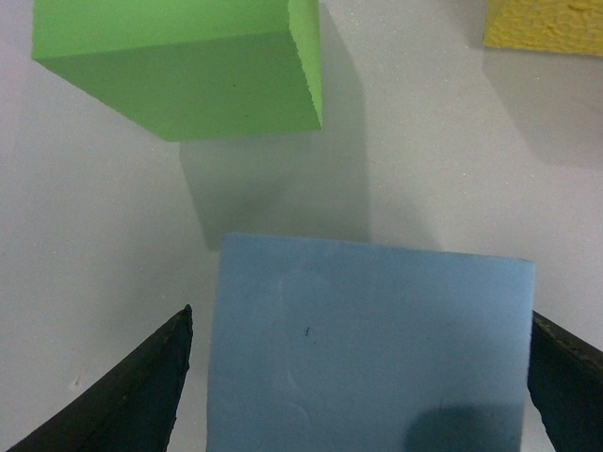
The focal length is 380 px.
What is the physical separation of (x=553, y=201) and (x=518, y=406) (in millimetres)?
91

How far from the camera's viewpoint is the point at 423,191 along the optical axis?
0.138 m

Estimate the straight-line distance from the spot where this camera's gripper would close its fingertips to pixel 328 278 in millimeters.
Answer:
30

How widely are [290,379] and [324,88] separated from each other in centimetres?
11.3

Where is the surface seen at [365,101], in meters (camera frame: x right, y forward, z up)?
(0.024, 0.144, 0.050)

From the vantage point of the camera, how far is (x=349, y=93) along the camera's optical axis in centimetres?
14.5

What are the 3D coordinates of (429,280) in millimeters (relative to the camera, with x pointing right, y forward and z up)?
(24, 71, -9)

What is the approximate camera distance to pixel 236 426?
0.242 feet

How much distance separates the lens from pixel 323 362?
0.073 metres

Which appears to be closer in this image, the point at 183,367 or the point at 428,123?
the point at 183,367

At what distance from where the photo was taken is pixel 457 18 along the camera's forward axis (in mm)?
141

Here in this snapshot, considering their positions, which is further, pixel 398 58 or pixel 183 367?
pixel 398 58

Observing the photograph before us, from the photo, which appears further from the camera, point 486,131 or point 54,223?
point 54,223

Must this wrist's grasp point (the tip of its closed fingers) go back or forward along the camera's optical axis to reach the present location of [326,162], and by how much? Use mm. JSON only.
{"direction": "forward", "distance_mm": 44}

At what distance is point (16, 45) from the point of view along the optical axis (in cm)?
17.0

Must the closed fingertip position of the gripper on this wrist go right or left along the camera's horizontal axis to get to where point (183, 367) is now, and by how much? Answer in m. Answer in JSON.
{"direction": "left", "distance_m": 0.038}

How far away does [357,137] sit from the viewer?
14.3 centimetres

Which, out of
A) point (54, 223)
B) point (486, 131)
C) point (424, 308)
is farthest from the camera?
point (54, 223)

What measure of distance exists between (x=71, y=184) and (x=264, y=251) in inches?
4.97

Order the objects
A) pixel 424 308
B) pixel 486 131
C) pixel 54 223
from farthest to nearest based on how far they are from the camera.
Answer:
pixel 54 223, pixel 486 131, pixel 424 308

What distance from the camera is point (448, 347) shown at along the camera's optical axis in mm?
70

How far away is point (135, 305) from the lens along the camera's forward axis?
151 millimetres

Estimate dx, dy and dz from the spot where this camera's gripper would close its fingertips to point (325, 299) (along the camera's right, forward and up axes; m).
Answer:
(-0.003, -0.027, 0.009)

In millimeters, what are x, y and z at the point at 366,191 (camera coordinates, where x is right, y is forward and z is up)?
(24, 141, 15)

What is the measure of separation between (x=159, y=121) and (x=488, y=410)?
0.123m

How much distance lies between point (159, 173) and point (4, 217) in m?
0.075

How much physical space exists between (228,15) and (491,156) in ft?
0.335
